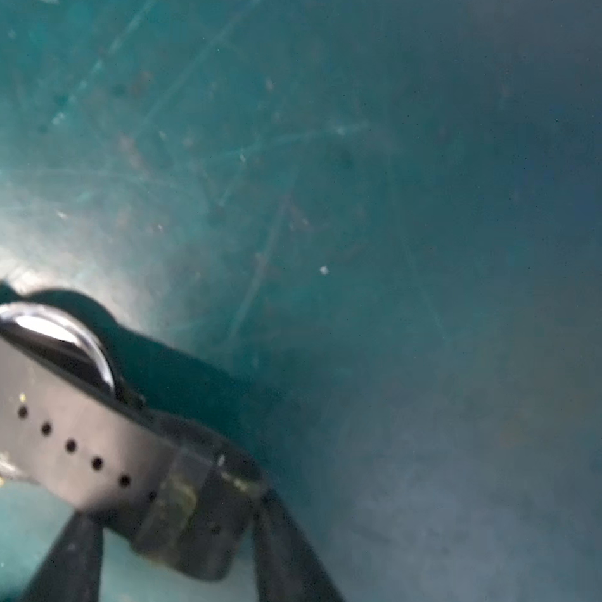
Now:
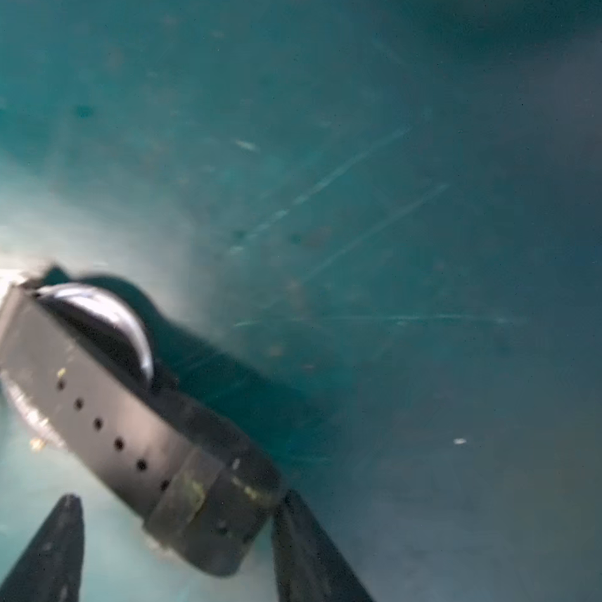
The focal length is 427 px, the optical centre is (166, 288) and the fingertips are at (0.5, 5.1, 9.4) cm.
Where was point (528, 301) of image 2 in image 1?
[363, 102]
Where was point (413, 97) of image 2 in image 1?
out of view
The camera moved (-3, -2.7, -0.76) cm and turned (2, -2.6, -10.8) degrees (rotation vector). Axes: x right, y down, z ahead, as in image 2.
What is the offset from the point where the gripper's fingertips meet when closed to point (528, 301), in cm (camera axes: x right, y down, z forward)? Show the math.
In image 1: (363, 102)
Lens distortion: small
Without the rotation = (363, 102) rotated by (-2, 2.6, 10.8) degrees = (415, 157)
Disparity in y = 157 − 301 = -144 px
Pixels from centre = 157 − 288 = -131 px
Depth = (focal length × move down − pixels from centre × move ahead) / disparity = (427 × (-2.7) − (-131) × (-0.76)) / (-144) = (-1152.9 − 99.56) / (-144) = -1252.46 / (-144) = 8.7 cm
Right of the camera = (x − centre x) × depth / focal length = (528 − 166) × 8.7 / 427 = 7.4 cm
Down from the camera = (y − centre y) × depth / focal length = (301 − 288) × 8.7 / 427 = 0.3 cm
From the fingertips = (right, down, depth) − fingertips = (7.4, 0.3, 8.7) − (0.5, 5.1, 9.4) = (6.9, -4.8, -0.7) cm
Between the fingers? no
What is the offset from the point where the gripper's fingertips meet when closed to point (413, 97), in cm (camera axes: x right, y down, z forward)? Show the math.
In image 1: out of view, so can't triangulate
Estimated depth ≈ 9.6 cm
Right of the camera ≈ 5.6 cm
Down from the camera ≈ -4.0 cm
From the fingertips = (right, down, depth) − fingertips = (5.6, -4.0, 9.6) − (0.5, 5.1, 9.4) = (5.1, -9.1, 0.2) cm
Between the fingers? no
